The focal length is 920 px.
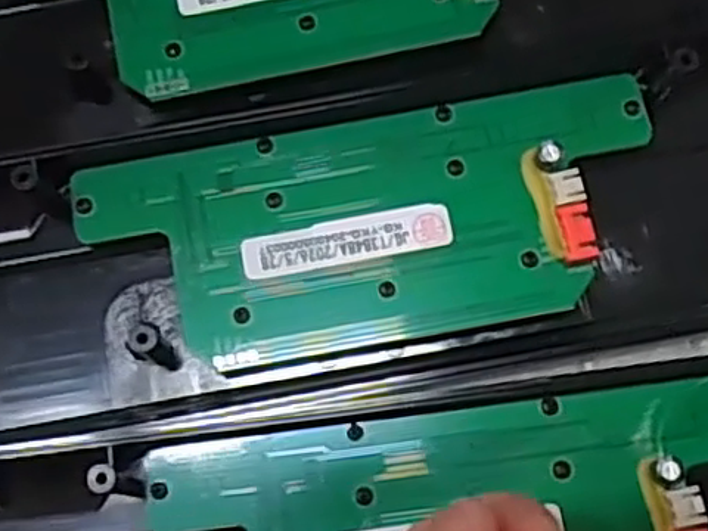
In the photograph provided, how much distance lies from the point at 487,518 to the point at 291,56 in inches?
4.92

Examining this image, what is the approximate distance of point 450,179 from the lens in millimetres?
220

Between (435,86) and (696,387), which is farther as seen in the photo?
(435,86)

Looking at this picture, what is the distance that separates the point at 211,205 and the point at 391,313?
0.163 feet

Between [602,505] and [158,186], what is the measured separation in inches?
4.90

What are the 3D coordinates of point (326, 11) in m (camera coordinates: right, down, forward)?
(-0.007, -0.064, 0.231)

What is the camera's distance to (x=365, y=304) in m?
0.213

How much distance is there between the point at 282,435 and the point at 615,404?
0.246 feet

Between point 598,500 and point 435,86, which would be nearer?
point 598,500

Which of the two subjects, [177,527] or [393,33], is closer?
[177,527]

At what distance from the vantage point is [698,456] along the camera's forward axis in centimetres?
20.3

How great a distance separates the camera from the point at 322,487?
0.667 feet

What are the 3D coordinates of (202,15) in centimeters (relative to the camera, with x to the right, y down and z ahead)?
(-3.8, -6.3, 23.0)

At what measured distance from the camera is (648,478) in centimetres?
20.1

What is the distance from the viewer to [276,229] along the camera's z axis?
217 millimetres

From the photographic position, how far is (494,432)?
0.206 meters

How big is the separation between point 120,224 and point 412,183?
0.230ft

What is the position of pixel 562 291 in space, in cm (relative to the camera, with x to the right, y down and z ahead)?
(4.8, 0.6, 21.4)

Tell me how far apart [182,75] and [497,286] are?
3.65 inches

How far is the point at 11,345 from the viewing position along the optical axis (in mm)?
218

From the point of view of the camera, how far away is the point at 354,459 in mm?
205
